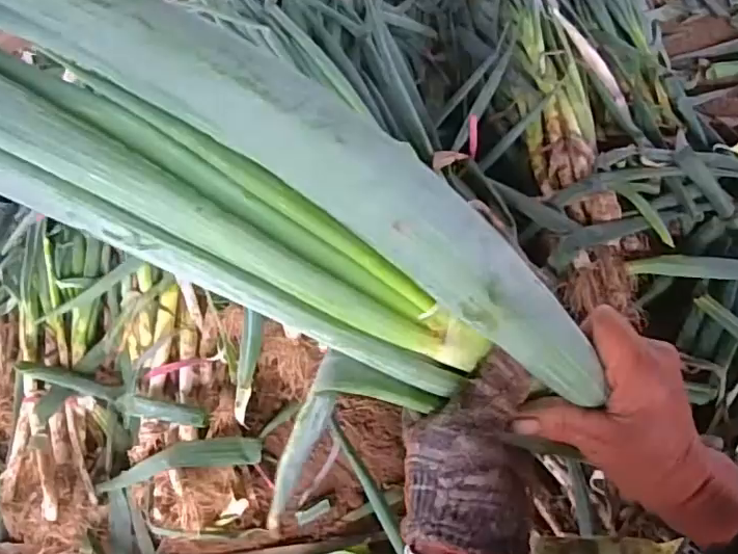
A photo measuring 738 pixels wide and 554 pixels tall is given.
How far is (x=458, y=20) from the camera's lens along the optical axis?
1.189 meters

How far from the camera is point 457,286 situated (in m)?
0.268

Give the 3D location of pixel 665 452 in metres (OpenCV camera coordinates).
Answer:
(0.156, 0.082, 0.295)

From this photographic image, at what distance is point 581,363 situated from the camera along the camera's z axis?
29.5 cm

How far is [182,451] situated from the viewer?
31.52 inches

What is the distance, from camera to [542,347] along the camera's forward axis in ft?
0.935

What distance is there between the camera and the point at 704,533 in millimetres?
294

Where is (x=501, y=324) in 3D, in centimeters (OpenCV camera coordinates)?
(5.8, 1.9, 27.5)

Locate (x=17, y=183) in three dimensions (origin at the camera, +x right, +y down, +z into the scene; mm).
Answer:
(-148, -46, 243)

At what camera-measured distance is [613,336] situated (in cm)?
29.9

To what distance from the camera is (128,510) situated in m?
0.885

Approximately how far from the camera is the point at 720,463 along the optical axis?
11.62 inches
